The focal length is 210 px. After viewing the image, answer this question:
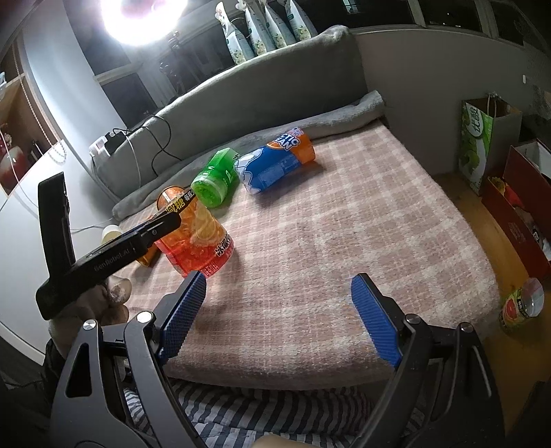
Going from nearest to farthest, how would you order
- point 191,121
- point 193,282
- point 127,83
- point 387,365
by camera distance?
point 193,282, point 387,365, point 191,121, point 127,83

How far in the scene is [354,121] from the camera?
1.139 ft

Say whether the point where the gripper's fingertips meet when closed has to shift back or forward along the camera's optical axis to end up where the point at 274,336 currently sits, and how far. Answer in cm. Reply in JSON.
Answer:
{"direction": "forward", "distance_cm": 5.2}

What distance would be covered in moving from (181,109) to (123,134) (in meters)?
0.246

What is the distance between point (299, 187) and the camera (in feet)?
1.051

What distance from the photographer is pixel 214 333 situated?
0.206 m

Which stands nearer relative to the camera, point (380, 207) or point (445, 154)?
point (380, 207)

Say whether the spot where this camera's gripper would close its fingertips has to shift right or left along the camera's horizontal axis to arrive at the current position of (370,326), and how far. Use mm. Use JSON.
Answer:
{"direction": "right", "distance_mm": 43}

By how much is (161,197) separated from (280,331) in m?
0.322

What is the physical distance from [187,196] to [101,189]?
0.653m

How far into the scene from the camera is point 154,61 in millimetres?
828

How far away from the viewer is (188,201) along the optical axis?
0.211 metres

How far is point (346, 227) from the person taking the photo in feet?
0.768

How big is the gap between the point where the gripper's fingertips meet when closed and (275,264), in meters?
0.112

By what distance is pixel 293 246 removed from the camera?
0.246 metres

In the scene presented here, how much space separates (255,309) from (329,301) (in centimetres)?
7.9

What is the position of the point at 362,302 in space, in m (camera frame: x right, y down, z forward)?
(0.044, 0.043, 0.097)

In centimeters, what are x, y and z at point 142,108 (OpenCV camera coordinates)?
(-75.2, -61.3, 88.9)

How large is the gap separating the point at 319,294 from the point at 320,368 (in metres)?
0.073

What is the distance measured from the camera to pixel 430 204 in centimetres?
19.7

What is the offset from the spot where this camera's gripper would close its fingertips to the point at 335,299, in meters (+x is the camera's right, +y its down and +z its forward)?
(0.054, 0.039, 0.056)

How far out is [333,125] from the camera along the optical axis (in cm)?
35.9

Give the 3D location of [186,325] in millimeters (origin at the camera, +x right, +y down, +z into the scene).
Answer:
(-43, 50, 84)

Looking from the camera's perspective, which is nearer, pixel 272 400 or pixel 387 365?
pixel 387 365

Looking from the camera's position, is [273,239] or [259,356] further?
[273,239]

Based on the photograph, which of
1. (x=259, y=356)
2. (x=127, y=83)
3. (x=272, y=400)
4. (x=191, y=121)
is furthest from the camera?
(x=127, y=83)

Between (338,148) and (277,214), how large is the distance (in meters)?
0.165
